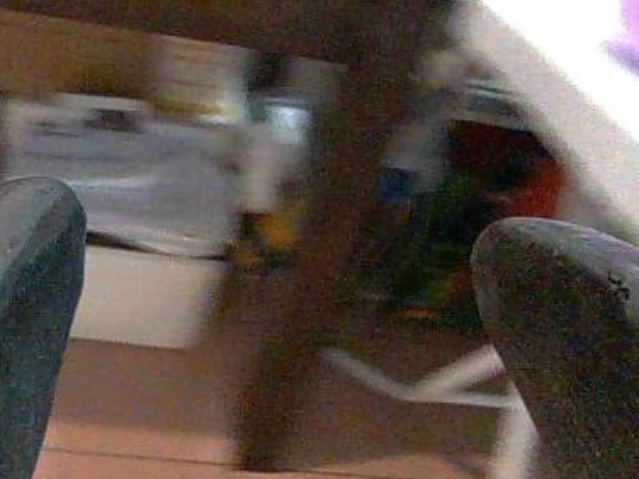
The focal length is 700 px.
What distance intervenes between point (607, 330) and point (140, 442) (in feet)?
3.074

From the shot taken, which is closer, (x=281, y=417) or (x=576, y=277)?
(x=576, y=277)

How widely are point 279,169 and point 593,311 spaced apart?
3.313 feet

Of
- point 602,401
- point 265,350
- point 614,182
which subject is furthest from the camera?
point 265,350

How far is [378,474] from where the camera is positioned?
3.312ft

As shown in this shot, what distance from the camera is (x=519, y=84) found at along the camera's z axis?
47.8 cm

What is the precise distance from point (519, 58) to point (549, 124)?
65mm

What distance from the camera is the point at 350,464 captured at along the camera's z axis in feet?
3.309

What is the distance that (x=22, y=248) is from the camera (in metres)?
0.075

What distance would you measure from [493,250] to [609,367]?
29 mm

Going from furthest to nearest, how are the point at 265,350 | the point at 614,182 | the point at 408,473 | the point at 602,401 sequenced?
the point at 408,473, the point at 265,350, the point at 614,182, the point at 602,401

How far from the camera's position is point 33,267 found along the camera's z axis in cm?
7.5

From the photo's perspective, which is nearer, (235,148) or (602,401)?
(602,401)

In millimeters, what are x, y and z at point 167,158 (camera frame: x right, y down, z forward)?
(-226, -120, 1006)

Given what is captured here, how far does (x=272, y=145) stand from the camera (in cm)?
107.5

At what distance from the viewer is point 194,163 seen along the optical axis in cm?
102.6

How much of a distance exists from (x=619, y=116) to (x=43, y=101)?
0.864 meters

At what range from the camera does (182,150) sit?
1.042 m

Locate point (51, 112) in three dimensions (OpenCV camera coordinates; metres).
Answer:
(-0.400, -0.189, 0.987)

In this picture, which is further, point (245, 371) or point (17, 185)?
point (245, 371)

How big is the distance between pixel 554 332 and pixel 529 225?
0.054ft

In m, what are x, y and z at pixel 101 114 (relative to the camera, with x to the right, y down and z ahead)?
(-0.326, -0.186, 0.997)

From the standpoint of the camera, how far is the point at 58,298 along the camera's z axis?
8.7 cm
